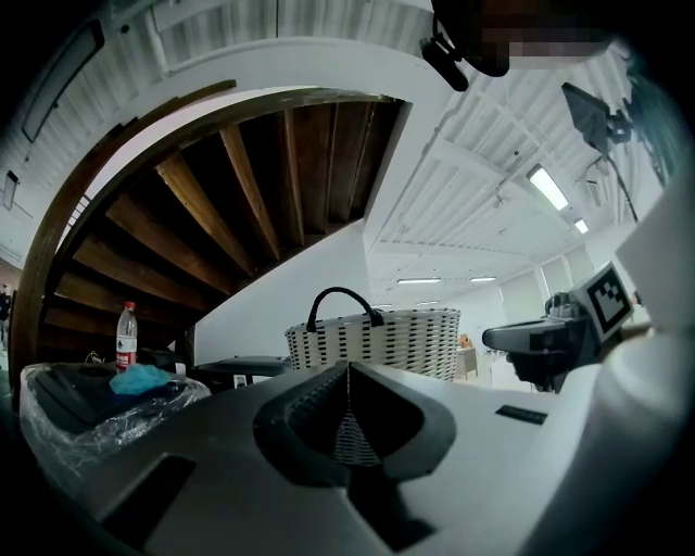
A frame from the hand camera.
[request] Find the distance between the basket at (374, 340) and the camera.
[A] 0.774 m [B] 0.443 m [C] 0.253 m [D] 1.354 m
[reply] C
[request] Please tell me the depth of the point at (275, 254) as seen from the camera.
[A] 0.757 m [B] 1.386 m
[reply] B
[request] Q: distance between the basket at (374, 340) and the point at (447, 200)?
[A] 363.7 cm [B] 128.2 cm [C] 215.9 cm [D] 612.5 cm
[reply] C
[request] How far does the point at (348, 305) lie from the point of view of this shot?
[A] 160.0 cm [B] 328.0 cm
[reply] A
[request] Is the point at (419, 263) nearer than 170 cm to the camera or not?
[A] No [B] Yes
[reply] A
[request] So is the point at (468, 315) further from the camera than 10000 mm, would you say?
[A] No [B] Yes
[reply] A
